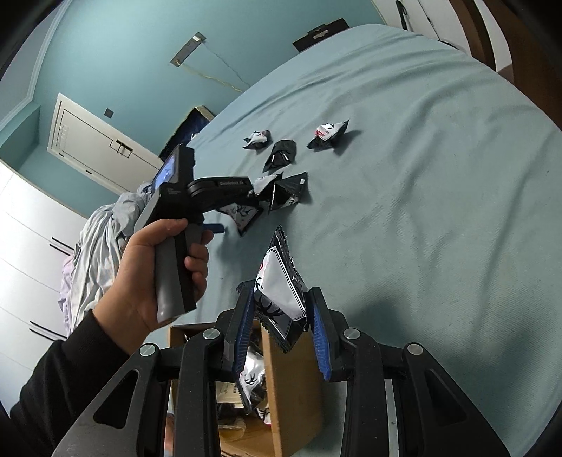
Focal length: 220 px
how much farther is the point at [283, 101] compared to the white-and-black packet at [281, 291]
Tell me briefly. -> 13.5 inches, approximately.
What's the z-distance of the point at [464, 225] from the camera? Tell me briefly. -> Around 5.7 inches.
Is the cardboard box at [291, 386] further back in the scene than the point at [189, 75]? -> No.
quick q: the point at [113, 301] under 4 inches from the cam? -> No.
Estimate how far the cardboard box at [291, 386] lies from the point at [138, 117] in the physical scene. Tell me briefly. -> Best guess: 87.9 inches.
